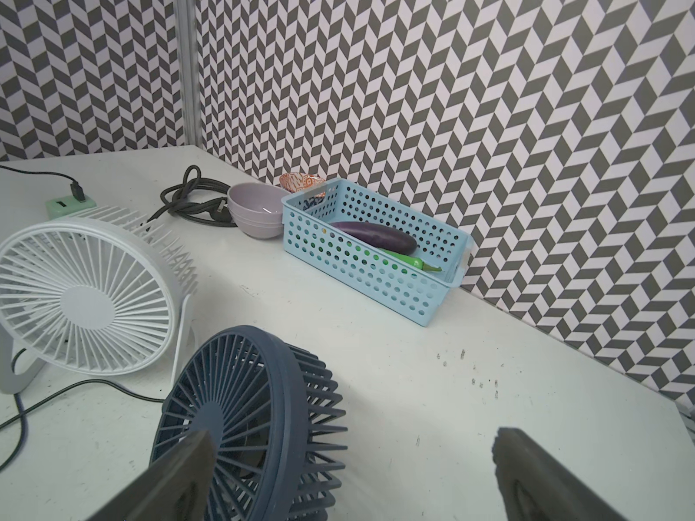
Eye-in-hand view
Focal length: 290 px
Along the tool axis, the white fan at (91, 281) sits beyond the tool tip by 13.7 centimetres.
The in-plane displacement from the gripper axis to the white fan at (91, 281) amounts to 19.4 centimetres left and 2.1 centimetres down.
